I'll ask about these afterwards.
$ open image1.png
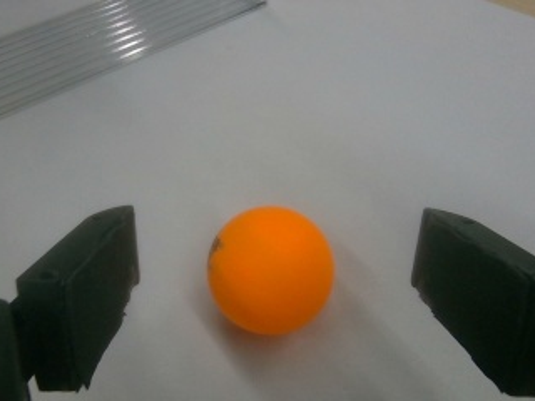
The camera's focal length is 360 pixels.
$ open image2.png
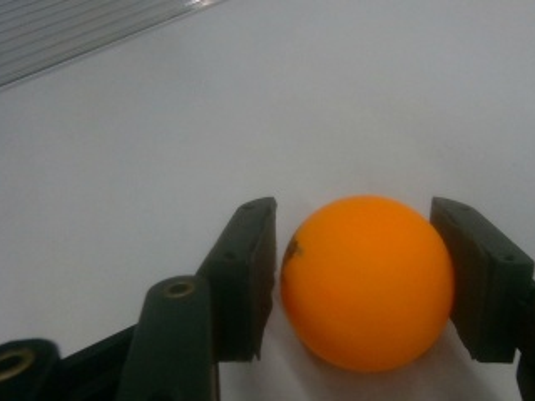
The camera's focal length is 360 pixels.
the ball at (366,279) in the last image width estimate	35 mm
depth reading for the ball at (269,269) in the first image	101 mm
